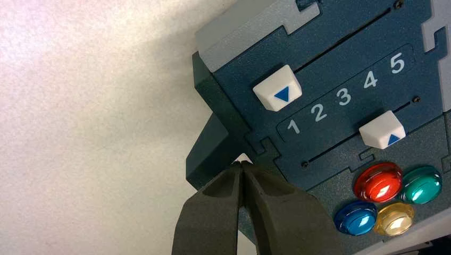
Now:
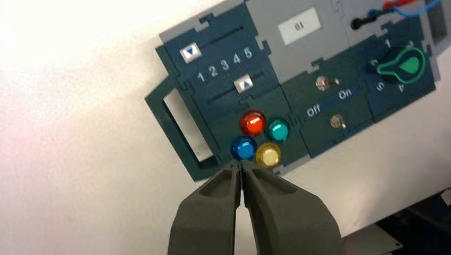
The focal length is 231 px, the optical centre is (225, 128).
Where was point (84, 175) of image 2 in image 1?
[66, 193]
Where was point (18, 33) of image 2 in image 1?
out of view
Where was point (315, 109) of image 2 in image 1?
out of view
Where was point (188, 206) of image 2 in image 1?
on the gripper
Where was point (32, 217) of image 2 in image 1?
out of view
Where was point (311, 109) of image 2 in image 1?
out of view
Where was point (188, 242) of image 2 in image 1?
on the gripper
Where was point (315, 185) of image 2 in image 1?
hidden
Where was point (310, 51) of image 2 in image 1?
out of view
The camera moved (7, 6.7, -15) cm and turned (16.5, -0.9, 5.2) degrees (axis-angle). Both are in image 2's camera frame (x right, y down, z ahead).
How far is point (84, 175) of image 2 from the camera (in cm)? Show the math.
Same point in image 1: (66, 193)
Lens distortion: small
With the camera's turn undone = (66, 193) rotated by (-16.5, 0.9, -5.2) degrees = (59, 289)
Disparity in y = 289 - 175 = 114 px
Pixels from centre = 289 - 128 = 161 px
Depth = (focal length × move down - pixels from centre × move ahead) / disparity = (231 × 6.7 - 161 × (-15)) / 114 = (1547.7 - (-2415)) / 114 = 3962.7 / 114 = 34.8 cm
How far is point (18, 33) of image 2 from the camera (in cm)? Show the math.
Same point in image 1: out of view, so can't triangulate
Estimated depth ≈ 29.5 cm
